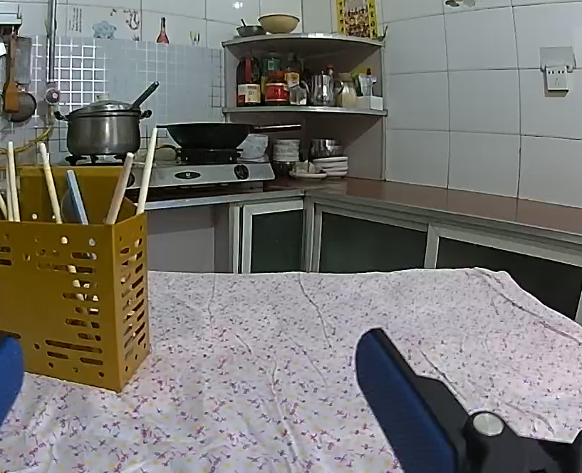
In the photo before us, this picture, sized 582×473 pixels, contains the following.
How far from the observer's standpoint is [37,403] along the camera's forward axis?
266mm

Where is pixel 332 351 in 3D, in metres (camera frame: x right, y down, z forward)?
(0.041, 0.107, 0.402)

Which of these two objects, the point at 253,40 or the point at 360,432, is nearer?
the point at 360,432

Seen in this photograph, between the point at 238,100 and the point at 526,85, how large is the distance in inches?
51.42

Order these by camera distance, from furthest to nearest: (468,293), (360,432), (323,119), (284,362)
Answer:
1. (323,119)
2. (468,293)
3. (284,362)
4. (360,432)

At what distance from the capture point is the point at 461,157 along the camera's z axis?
1.733 meters

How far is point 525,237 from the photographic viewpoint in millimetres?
1028

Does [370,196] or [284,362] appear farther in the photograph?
[370,196]

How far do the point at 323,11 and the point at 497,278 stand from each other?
1976mm

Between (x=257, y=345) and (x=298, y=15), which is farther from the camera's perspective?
(x=298, y=15)

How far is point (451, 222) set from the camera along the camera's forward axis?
119.5 cm

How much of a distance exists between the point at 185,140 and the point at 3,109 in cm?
69.1

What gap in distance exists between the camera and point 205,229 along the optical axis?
1422 mm

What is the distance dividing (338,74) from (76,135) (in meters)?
1.291

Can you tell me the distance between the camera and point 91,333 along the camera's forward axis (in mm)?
299

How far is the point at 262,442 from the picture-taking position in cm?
26.7

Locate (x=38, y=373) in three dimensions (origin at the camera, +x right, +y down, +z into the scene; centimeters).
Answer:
(-20.1, 11.8, 30.6)

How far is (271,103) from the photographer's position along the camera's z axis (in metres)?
1.914

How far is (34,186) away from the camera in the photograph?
1.155 ft

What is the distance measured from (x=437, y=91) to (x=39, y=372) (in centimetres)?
183.6

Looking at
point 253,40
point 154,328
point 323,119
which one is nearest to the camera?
point 154,328

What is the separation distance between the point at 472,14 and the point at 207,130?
3.967ft

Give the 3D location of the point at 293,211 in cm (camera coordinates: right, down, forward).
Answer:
(1.1, -8.9, 160.0)
